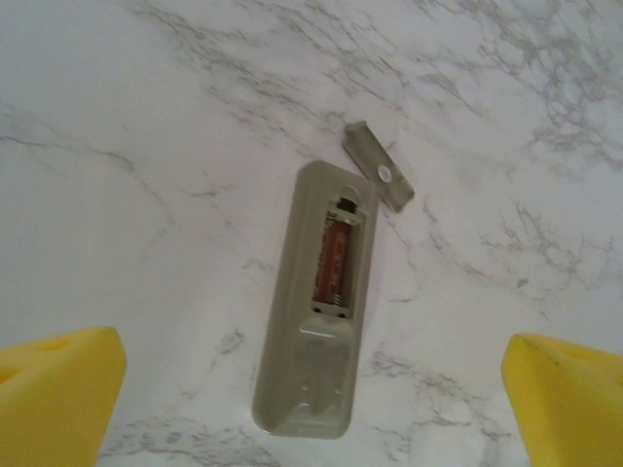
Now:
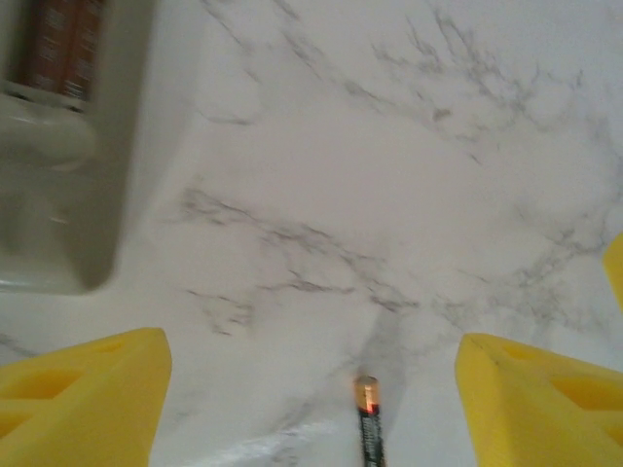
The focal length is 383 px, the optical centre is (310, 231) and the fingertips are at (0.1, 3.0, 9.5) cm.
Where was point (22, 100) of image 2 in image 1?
[320, 314]
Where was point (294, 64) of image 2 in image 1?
[434, 255]
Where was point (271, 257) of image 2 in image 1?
[422, 400]
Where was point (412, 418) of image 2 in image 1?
out of view
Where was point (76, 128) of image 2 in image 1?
[345, 328]
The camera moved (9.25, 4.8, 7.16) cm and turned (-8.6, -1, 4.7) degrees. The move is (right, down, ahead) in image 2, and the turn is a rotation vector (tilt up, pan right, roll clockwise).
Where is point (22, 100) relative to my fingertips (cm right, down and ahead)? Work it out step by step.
Match in image 1: (320, 314)
Lens distortion: small
Corrected for the turn = (320, 314) rotated by (8.6, 1, -4.7) degrees = (331, 254)
Disparity in x = 331 - 22 = 309 px
Pixels from centre = 331 - 310 = 21 px
Depth = (focal length × move right - pixels from centre × move ahead) / disparity = (383 × 9.25 - 21 × 7.16) / 309 = (3542.75 - 150.36) / 309 = 3392.39 / 309 = 11.0 cm
Right of the camera = (x - centre x) × depth / focal length = (22 - 310) × 11.0 / 383 = -8.3 cm
Down from the camera = (y - centre y) × depth / focal length = (100 - 231) × 11.0 / 383 = -3.8 cm
From the fingertips = (right, down, depth) - fingertips = (-8.3, -3.8, 11.0) - (0.1, 3.0, 9.5) = (-8.4, -6.8, 1.5) cm
Would the fingertips close on that exact spot? no
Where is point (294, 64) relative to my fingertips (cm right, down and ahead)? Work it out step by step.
Match in image 1: (434, 255)
Lens distortion: small
Corrected for the turn = (434, 255) rotated by (8.6, 1, -4.7) degrees = (441, 187)
Disparity in x = 441 - 294 = 147 px
Pixels from centre = 441 - 310 = 131 px
Depth = (focal length × move right - pixels from centre × move ahead) / disparity = (383 × 9.25 - 131 × 7.16) / 147 = (3542.75 - 937.96) / 147 = 2604.79 / 147 = 17.7 cm
Right of the camera = (x - centre x) × depth / focal length = (294 - 310) × 17.7 / 383 = -0.7 cm
Down from the camera = (y - centre y) × depth / focal length = (64 - 231) × 17.7 / 383 = -7.7 cm
From the fingertips = (right, down, depth) - fingertips = (-0.7, -7.7, 17.7) - (0.1, 3.0, 9.5) = (-0.8, -10.7, 8.2) cm
Would the fingertips close on that exact spot? no
